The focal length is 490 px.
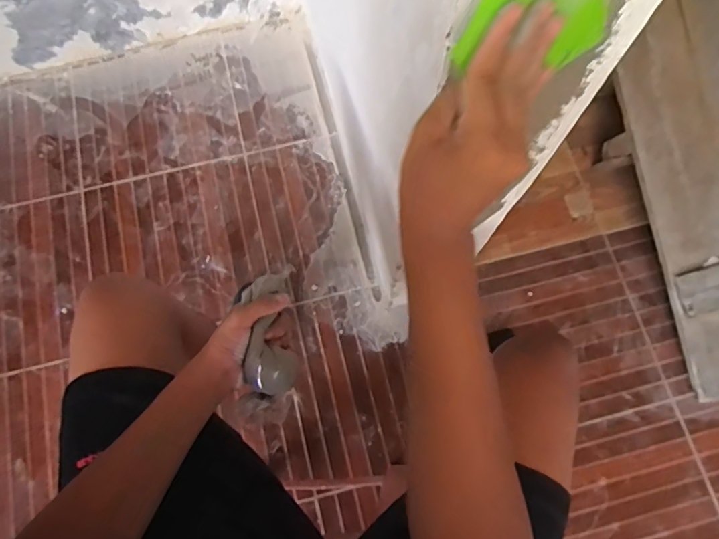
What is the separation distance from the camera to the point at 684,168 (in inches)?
40.79

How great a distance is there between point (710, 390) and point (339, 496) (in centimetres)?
83.1

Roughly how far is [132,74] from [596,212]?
1212 millimetres

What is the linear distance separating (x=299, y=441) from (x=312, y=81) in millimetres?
865

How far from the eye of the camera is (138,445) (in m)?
0.473

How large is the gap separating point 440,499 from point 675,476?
970 mm

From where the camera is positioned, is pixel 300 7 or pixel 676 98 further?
pixel 300 7

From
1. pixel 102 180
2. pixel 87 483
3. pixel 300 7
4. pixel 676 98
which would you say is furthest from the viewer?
pixel 300 7

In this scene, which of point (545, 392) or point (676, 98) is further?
point (676, 98)

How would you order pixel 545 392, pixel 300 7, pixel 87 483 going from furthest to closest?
pixel 300 7
pixel 545 392
pixel 87 483

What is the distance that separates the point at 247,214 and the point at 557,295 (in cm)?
74.7

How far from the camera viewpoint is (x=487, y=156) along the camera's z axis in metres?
0.283

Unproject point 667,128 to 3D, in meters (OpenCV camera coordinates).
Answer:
(0.635, -0.292, 1.006)

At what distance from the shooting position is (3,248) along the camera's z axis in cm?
110.2

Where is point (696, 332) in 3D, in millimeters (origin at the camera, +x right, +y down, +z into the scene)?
(725, 136, 1048)

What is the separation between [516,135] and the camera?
0.290 metres

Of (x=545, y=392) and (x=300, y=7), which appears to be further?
(x=300, y=7)

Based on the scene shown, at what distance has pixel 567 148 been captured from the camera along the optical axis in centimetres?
120.9

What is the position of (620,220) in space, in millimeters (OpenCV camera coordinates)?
(628, -118, 1170)

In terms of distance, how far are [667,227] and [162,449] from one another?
104.4cm

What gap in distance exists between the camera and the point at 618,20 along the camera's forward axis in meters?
0.330

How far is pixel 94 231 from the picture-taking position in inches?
44.77

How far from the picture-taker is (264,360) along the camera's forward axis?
1.732 ft
